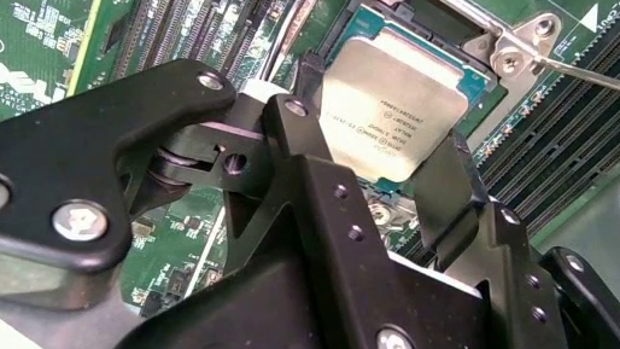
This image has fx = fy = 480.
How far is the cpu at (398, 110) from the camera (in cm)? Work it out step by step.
True size ≈ 4.3 cm
Edges: (327, 68), (444, 137)
Size in pixels = √((444 - 327)² + (137 - 68)²) = 136 px
Depth = focal length · true size / size in pixels = 480 · 4.3 / 136 = 15.2 cm
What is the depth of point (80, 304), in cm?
6.2
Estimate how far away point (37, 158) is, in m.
0.07
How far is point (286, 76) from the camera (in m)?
0.15
